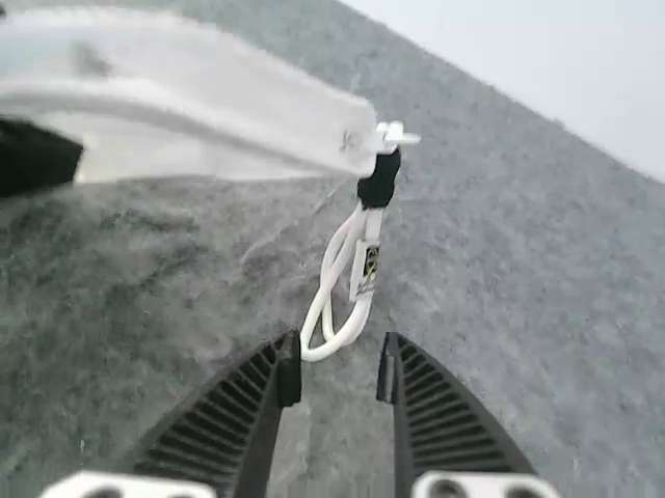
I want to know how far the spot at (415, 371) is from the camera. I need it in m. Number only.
0.108

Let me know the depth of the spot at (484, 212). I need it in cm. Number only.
31.7

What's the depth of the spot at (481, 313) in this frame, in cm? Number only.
27.1

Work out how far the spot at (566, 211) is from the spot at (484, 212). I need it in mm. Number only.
69

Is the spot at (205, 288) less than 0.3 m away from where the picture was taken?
Yes

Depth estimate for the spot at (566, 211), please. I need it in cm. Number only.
33.9

